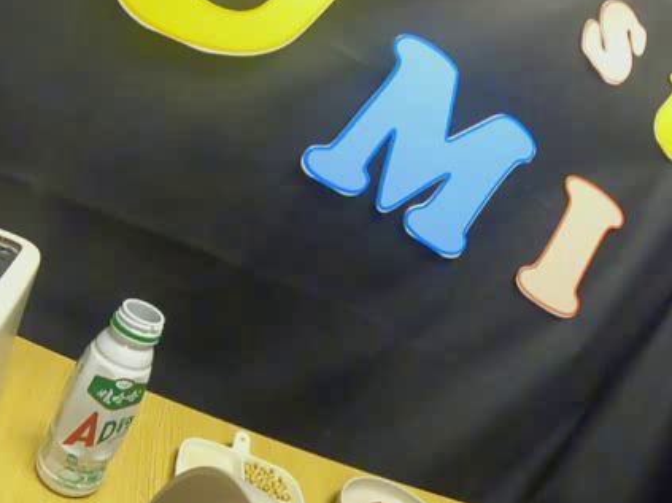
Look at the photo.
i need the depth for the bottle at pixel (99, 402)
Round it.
34 centimetres
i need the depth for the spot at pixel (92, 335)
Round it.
70 centimetres
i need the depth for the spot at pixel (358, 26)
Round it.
72 centimetres
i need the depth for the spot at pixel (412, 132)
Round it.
80 centimetres
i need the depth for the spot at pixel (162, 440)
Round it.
51 centimetres
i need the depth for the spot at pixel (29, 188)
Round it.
61 centimetres
